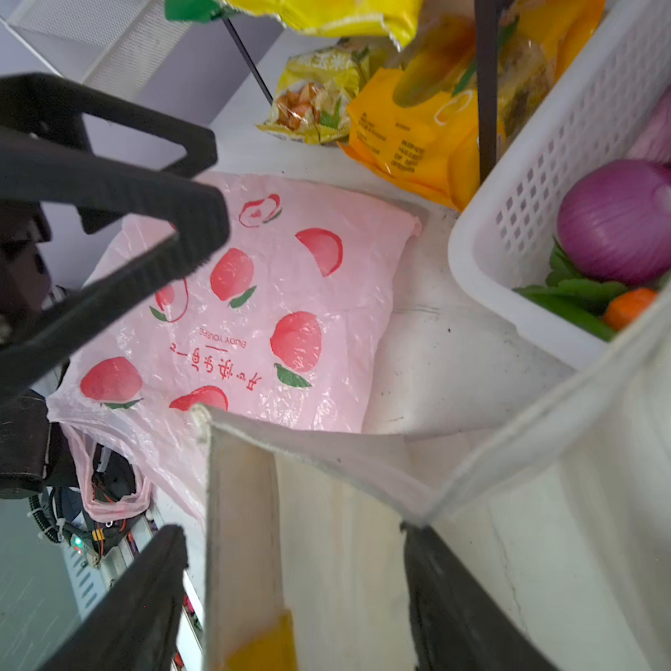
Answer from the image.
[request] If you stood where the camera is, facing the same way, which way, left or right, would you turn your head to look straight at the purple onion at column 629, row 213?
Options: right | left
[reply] right
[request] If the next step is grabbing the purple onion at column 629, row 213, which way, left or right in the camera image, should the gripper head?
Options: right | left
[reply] right
